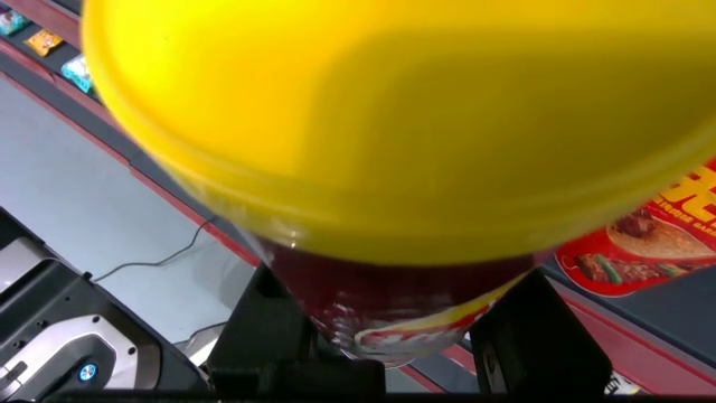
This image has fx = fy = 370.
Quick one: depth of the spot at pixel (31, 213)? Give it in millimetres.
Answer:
1401 millimetres
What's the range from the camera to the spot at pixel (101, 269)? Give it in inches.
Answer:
51.0 inches
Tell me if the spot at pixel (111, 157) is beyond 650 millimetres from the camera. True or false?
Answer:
true
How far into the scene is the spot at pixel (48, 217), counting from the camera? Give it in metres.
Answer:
1.387 metres
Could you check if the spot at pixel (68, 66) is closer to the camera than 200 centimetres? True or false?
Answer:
true
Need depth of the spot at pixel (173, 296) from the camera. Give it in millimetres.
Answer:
1243 millimetres
